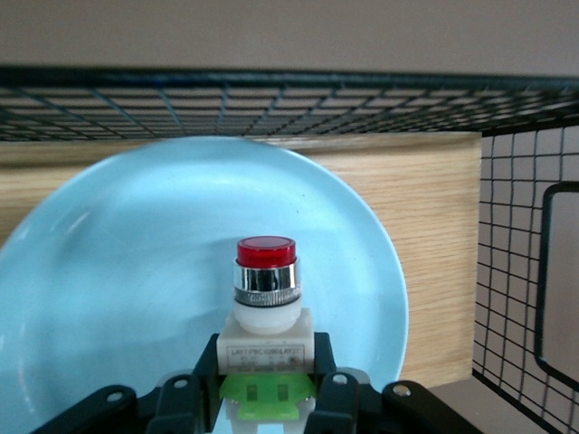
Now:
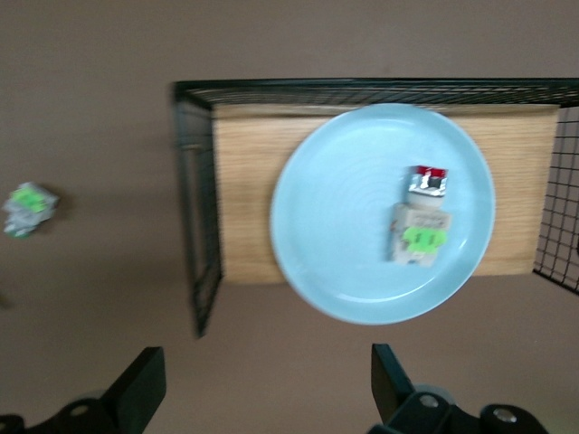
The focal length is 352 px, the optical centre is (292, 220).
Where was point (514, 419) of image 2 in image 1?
on the gripper
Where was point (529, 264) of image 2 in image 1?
[467, 365]
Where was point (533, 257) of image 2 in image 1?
[470, 354]
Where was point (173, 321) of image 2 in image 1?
out of view
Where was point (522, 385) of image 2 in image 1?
out of view
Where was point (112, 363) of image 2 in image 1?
out of view
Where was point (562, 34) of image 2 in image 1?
[462, 52]
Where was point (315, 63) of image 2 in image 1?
hidden
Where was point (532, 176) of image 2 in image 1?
[456, 238]
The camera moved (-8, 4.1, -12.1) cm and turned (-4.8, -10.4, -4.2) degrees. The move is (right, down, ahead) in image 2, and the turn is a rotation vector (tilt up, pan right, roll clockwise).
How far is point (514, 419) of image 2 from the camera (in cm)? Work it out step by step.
Match in image 1: it moves with the camera, so can't triangulate
Depth ≈ 9.2 cm
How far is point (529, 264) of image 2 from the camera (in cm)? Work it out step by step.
Match in image 1: (467, 365)
Lens distortion: small
Corrected for the turn = (467, 365) rotated by (4.8, 10.4, 4.2) degrees = (536, 361)
Disparity in y = 361 − 264 = 97 px
Pixels from centre = 361 − 220 = 141 px
Depth = (focal length × move down − pixels from centre × move ahead) ÷ disparity = (352 × 4.1 − 141 × (-12.1)) ÷ 97 = (1443.2 − (-1706.1)) ÷ 97 = 3149.3 ÷ 97 = 32.5 cm
